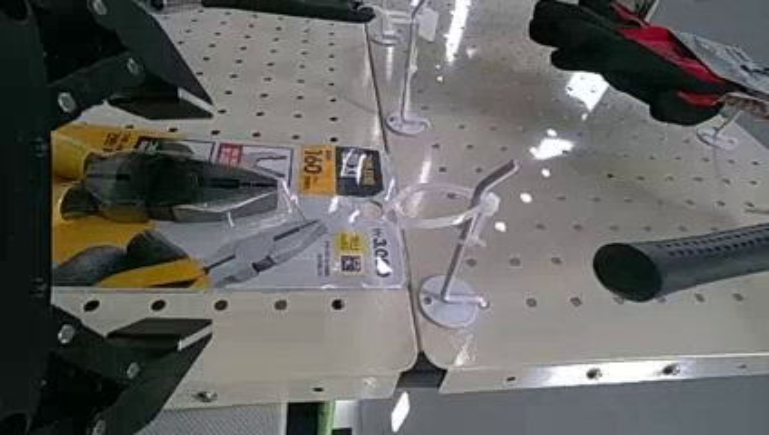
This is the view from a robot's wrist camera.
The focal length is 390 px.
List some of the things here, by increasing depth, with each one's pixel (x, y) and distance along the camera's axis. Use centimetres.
1. pliers set package: [133, 209]; 12.4 cm
2. black tool handle: [646, 270]; 12.5 cm
3. metal display hook: [447, 299]; 21.3 cm
4. black red glove: [642, 60]; 27.0 cm
5. metal display hook: [405, 122]; 33.2 cm
6. metal display hook: [385, 35]; 45.3 cm

